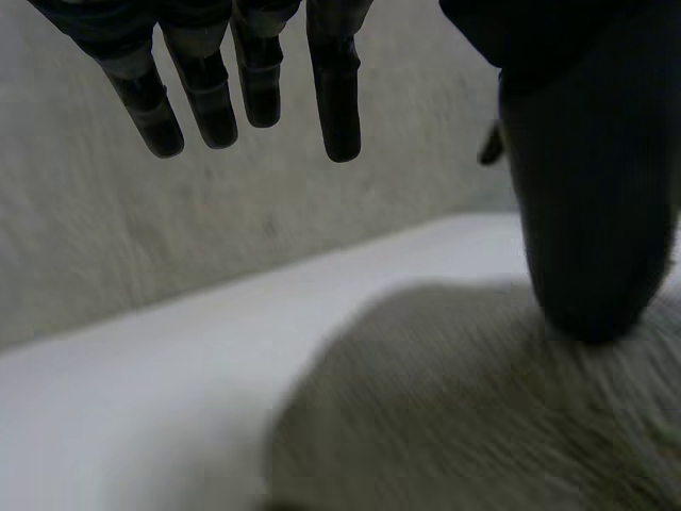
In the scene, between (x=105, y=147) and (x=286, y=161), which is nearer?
(x=105, y=147)

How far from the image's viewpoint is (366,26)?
2.398 feet

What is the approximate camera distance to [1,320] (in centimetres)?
49.3

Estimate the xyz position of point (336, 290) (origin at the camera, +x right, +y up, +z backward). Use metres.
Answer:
(-0.006, -0.041, -0.558)

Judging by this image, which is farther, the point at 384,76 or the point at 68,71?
the point at 384,76

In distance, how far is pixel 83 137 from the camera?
0.52 meters

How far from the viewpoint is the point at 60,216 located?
1.694 feet

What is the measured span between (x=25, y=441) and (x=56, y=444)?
3.4 centimetres

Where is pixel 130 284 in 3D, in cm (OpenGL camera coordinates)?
(-28.8, -3.5, -56.7)

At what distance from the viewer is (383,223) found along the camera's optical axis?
0.80 m

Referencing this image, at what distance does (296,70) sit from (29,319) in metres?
0.52

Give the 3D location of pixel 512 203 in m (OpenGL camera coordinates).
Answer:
(0.413, 0.134, -1.007)

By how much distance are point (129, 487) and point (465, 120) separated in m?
0.87

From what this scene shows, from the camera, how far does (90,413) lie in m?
0.35

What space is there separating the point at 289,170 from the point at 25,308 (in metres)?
0.41

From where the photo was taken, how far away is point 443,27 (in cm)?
83.1

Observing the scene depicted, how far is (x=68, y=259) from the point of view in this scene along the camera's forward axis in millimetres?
525

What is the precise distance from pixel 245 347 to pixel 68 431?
6.28 inches

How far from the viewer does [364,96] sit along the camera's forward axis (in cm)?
74.4

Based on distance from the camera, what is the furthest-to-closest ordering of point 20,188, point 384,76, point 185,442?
point 384,76, point 20,188, point 185,442

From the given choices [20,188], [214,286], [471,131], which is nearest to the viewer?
[20,188]

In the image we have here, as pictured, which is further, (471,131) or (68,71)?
(471,131)

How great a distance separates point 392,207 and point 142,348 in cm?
51.1
